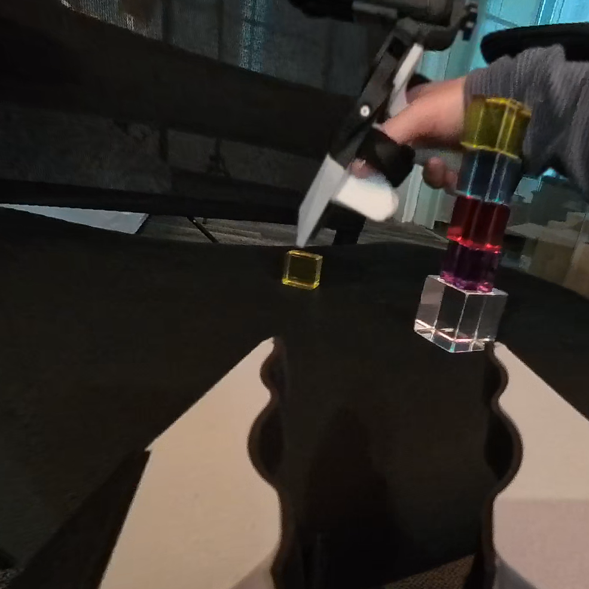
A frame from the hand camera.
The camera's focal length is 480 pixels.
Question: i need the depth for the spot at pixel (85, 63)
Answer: 52.3 cm

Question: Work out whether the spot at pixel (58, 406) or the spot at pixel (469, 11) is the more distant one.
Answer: the spot at pixel (469, 11)

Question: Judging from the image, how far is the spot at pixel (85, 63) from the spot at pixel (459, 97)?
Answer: 34.0 cm

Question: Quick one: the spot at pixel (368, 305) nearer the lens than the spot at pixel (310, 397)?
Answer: nope

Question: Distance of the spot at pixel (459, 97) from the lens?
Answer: 34.9 cm

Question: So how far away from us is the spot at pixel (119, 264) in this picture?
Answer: 35.0 cm

